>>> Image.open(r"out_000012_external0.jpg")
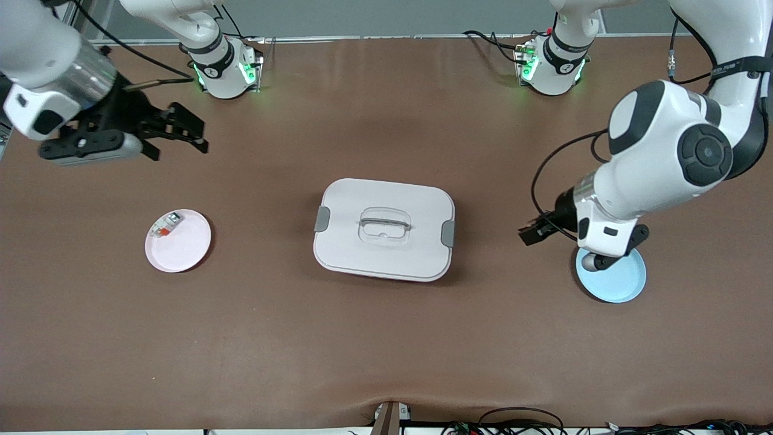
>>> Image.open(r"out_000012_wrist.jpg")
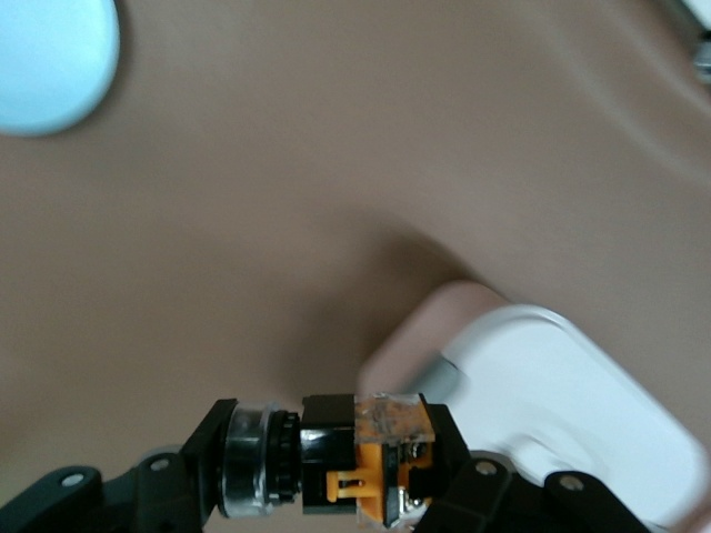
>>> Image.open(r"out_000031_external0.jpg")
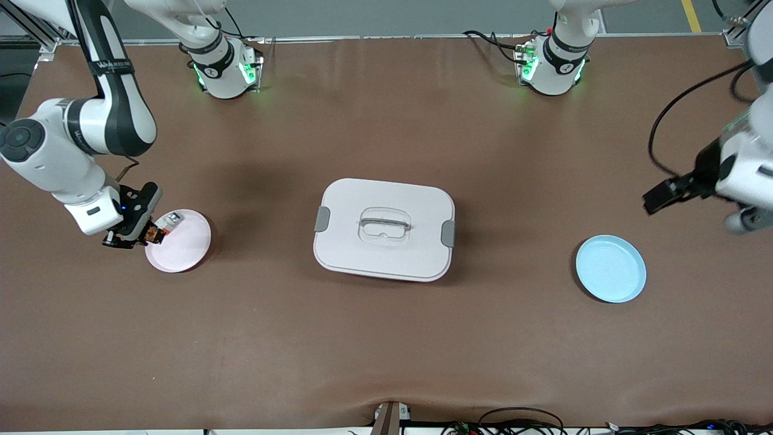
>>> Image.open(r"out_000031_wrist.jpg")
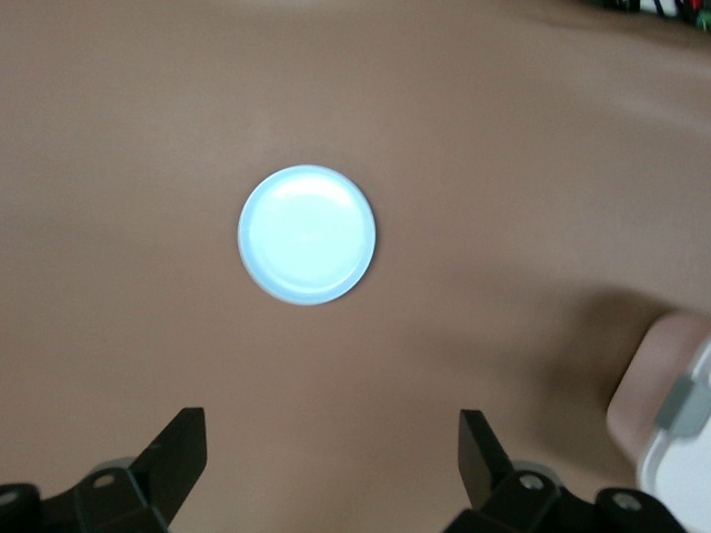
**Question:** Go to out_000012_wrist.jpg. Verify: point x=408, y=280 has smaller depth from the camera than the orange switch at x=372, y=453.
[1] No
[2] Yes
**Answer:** 1

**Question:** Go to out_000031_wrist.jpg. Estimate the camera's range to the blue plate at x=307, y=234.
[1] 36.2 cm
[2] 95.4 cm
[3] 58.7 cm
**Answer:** 3

